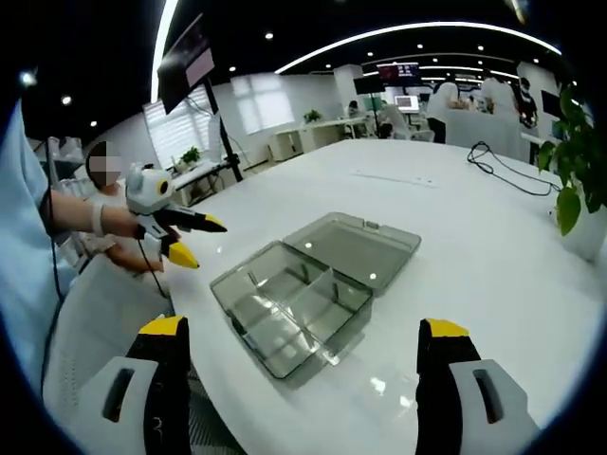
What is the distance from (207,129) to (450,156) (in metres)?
4.857

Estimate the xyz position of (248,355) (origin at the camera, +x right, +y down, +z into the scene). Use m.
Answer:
(-0.061, 0.136, 0.184)

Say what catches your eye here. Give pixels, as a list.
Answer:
- box [294, 304]

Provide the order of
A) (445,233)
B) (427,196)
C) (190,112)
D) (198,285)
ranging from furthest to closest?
(190,112)
(427,196)
(198,285)
(445,233)

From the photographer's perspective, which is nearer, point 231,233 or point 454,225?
point 454,225

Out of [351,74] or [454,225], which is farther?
[351,74]

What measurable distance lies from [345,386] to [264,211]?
16.82 inches

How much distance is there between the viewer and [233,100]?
396.0 centimetres

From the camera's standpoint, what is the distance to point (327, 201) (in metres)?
0.461

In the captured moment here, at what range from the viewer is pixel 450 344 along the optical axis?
0.064 metres

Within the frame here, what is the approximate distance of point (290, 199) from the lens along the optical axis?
526 mm

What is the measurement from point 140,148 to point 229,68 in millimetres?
2862

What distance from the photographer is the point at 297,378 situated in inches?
5.03

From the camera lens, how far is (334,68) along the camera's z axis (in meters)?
4.284

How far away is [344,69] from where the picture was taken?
4.058 m

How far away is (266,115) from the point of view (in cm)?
450.5

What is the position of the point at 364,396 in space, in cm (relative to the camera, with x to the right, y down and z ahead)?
(5.2, 14.4, 12.5)

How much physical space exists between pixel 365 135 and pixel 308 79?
2968mm
